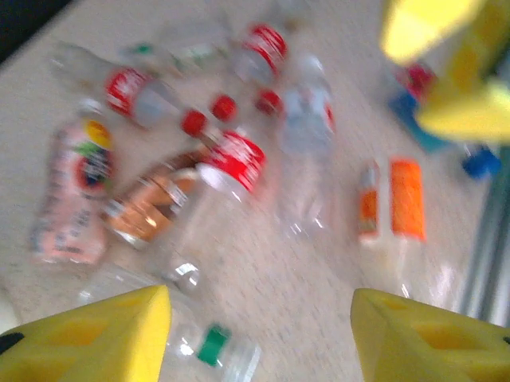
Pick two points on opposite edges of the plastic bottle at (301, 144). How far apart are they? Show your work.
Real size ~ 5.7 cm
Opposite edges: (279, 144), (334, 145)
Apparent size = sqrt((334 - 279)**2 + (145 - 144)**2) = 55 px
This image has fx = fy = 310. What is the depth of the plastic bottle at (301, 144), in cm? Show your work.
Depth = focal length * real size / apparent size = 310 * 5.7 / 55 = 32.1 cm
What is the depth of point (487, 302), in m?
0.29
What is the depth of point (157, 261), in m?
0.32
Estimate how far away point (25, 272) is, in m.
0.34
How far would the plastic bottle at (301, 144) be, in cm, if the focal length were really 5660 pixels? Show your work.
Depth = focal length * real size / apparent size = 5660 * 5.7 / 55 = 586.6 cm
